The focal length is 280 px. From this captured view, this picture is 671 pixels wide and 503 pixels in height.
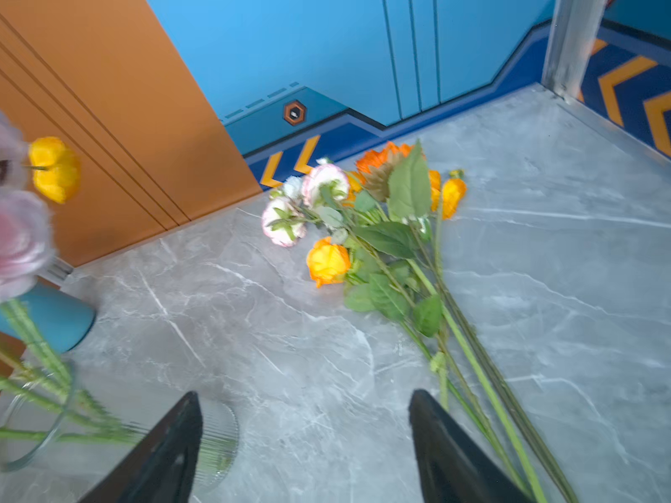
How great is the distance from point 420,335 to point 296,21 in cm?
45.8

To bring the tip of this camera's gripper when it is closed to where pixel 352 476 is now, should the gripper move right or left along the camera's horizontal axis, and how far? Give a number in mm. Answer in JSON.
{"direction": "right", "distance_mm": 26}

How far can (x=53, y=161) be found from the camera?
288 millimetres

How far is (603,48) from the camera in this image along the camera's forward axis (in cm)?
46.3

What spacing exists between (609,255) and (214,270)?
1.783 ft

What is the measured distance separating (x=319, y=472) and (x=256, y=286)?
0.252 m

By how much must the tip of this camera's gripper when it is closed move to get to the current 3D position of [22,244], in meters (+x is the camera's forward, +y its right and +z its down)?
(0.024, -0.137, -0.051)

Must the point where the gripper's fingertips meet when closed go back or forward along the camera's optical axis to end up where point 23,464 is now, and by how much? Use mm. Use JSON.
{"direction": "forward", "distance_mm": 68}

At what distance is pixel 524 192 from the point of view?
1.325 ft

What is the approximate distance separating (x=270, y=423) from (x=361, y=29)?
0.544m

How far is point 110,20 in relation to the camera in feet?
1.237

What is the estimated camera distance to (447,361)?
0.304 m

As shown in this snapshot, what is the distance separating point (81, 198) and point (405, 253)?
69.9 cm

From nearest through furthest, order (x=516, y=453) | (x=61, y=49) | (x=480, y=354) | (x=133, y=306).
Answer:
(x=516, y=453) → (x=480, y=354) → (x=61, y=49) → (x=133, y=306)

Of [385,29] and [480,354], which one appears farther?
[385,29]

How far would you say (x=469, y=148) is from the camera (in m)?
0.483

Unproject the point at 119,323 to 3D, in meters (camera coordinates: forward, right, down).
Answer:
(0.506, -0.416, 0.129)

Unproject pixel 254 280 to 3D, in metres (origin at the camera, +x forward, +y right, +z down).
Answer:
(0.464, -0.138, 0.045)

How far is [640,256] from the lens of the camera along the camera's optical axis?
1.055ft

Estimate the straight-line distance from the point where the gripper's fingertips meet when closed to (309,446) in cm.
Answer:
25.7

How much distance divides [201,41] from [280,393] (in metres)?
0.499

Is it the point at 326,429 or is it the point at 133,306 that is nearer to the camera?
the point at 326,429

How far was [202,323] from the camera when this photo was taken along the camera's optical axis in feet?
1.456

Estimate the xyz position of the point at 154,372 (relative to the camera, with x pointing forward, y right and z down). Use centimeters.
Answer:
(41.6, -28.2, 17.6)

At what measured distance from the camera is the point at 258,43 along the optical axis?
1.420 feet

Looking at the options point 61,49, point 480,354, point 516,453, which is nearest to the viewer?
point 516,453
